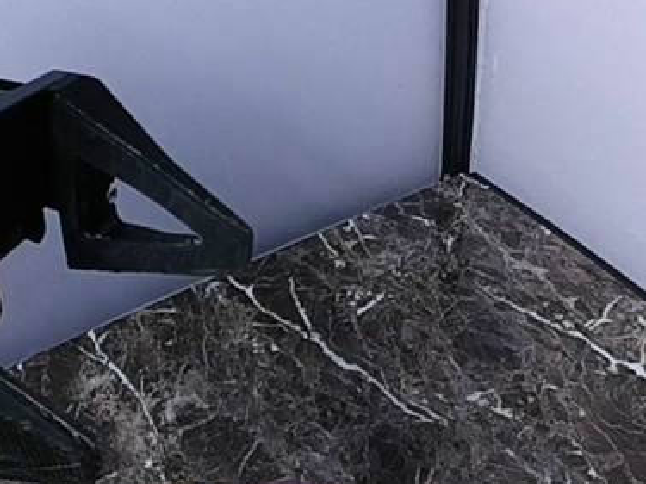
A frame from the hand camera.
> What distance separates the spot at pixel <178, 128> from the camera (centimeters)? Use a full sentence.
The range from the camera to the spot at pixel <178, 128> is 58.0 centimeters.
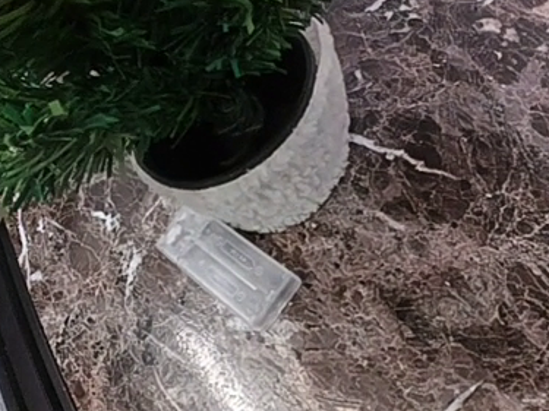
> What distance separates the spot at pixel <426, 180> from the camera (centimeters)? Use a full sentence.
The range from the camera to the spot at pixel <426, 180> is 23.7 centimeters.
